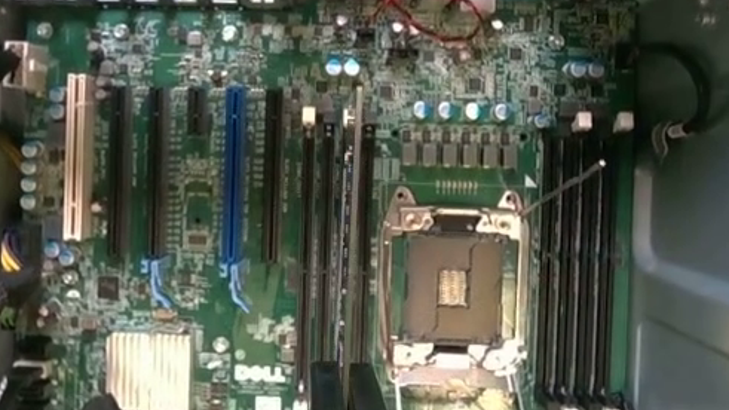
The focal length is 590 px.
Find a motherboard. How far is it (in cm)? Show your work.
Position in the image: (265, 193)
Endpoints: (26, 216), (629, 220)
Size in the image = √((629 − 26)² + (220 − 216)²) = 603 px
Real size ≈ 31.9 cm
Depth = focal length × real size ÷ size in the image = 590 × 31.9 ÷ 603 = 31.2 cm
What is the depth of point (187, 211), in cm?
31.3
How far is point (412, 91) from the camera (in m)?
0.307
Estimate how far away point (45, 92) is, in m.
0.314
